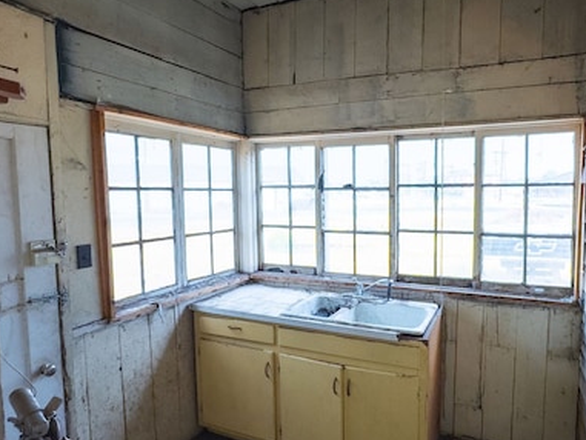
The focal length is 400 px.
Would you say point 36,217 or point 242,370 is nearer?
point 36,217

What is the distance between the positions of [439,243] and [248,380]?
4.57 feet

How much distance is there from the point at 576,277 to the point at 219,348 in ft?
6.73

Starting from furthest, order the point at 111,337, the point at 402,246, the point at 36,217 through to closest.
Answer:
1. the point at 402,246
2. the point at 111,337
3. the point at 36,217

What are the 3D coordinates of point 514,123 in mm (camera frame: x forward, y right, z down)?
(2100, 1227, -528)

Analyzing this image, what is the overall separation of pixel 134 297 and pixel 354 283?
1283 millimetres

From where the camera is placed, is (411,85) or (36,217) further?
(411,85)

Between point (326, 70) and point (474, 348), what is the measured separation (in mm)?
1930

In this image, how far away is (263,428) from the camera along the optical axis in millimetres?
2325

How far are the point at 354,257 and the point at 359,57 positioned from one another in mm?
1275

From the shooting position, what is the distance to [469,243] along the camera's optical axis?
2328 millimetres

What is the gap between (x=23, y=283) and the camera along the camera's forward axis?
5.69ft

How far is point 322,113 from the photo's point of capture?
2624 mm

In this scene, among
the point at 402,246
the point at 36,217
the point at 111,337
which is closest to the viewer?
the point at 36,217

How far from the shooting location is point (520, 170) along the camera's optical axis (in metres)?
2.16

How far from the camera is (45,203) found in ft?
5.90

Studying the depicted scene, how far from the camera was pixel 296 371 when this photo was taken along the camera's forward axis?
2191mm

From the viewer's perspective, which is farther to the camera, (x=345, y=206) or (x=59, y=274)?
(x=345, y=206)

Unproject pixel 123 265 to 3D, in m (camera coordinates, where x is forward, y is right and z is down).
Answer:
(2.22, -0.86, 0.24)

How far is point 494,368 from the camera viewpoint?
2.19 meters

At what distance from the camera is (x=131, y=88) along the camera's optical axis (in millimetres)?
2148

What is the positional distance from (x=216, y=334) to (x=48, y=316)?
89cm

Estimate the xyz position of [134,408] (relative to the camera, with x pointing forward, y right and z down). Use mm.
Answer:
(2207, -806, 984)
